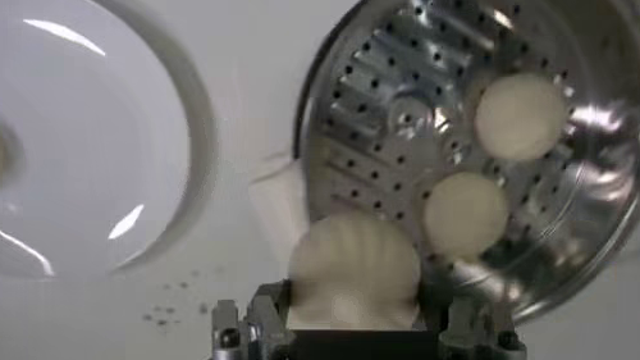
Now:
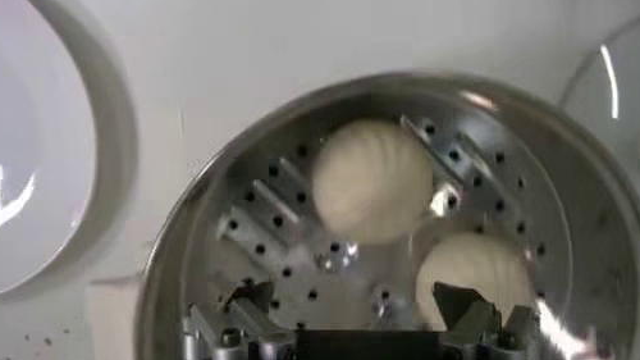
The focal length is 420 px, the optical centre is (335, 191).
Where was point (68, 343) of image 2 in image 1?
[200, 282]
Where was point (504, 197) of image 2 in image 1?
[526, 41]
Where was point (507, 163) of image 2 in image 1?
[522, 12]
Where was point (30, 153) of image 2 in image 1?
[124, 134]
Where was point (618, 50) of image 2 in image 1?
out of view
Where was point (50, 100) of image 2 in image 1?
[129, 84]
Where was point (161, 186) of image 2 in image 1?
[236, 131]
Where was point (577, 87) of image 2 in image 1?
out of view
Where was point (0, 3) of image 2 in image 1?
[67, 12]
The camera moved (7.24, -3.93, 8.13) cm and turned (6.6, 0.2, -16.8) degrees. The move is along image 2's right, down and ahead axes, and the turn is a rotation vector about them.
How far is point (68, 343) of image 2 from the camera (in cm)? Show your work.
Same point in image 1: (200, 282)
Lens distortion: small
Corrected for the turn = (200, 282) rotated by (-6.6, -0.2, 16.8) degrees = (167, 289)
Shift in x = 167 − 68 = 99 px
Pixels from centre = 167 − 335 = -168 px
Depth = (focal length × move right − pixels from centre × move ahead) / shift = (420 × 7.24 − (-168) × 8.13) / 99 = (3040.8 − (-1365.84)) / 99 = 4406.64 / 99 = 44.5 cm
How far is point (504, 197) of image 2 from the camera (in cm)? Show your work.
Same point in image 1: (526, 41)
Lens distortion: small
Corrected for the turn = (526, 41) rotated by (-6.6, -0.2, 16.8) degrees = (547, 152)
Shift in y = 152 − 197 = -45 px
Pixels from centre = 152 − 191 = -39 px
Depth = (focal length × move down − pixels from centre × move ahead) / shift = (420 × (-3.93) − (-39) × 8.13) / (-45) = (-1650.6 − (-317.07)) / (-45) = -1333.53 / (-45) = 29.6 cm
